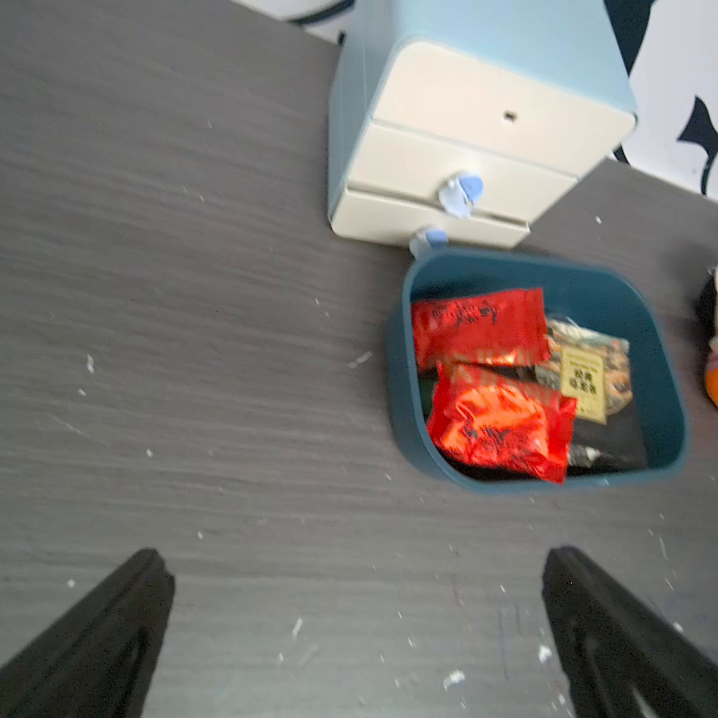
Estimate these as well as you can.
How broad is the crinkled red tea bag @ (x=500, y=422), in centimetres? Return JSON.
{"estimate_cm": 5.5}

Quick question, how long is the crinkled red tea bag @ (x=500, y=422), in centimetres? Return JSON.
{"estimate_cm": 8.9}

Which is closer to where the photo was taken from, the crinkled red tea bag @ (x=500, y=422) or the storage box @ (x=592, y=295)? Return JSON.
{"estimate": "crinkled red tea bag"}

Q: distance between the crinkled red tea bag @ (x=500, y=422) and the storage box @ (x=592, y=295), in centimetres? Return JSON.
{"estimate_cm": 18.8}

